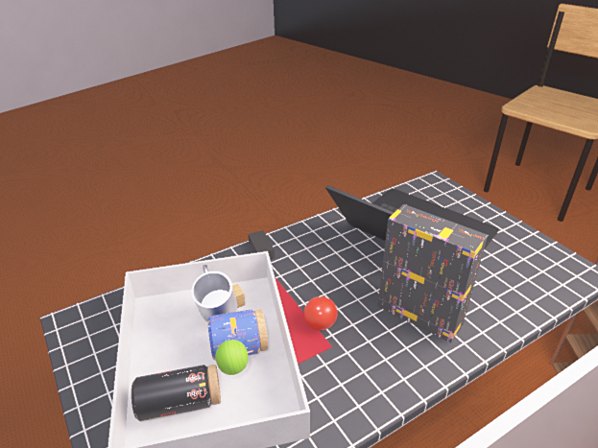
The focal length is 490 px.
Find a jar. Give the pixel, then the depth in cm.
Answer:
(238,330), 88.1 cm

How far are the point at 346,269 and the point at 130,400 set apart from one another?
1.751 ft

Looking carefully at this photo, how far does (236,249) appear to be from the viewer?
1.193 metres

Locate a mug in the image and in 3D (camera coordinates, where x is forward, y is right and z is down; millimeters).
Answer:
(213, 294), at (1007, -177, 145)

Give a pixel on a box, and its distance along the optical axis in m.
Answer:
(429, 271), 0.896 m

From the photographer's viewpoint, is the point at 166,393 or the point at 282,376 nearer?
the point at 166,393

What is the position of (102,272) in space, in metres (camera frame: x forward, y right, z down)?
(2.055, -0.830, 0.207)

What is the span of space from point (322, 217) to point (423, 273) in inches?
17.40

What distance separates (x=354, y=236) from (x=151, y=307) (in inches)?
20.34

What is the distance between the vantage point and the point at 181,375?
0.811m

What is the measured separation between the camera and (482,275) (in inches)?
43.62

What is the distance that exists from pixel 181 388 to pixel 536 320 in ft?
2.331

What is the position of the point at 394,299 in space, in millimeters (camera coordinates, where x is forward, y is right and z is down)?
(990, 196, 155)

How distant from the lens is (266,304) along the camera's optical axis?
1038 millimetres

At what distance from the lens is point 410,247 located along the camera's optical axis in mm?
898

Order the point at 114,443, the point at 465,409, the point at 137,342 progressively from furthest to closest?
the point at 465,409
the point at 137,342
the point at 114,443

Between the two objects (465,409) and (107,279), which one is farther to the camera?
(107,279)

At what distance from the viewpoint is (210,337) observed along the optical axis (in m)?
0.874

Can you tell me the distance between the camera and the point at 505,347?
942 mm

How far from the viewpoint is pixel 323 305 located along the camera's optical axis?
0.952m
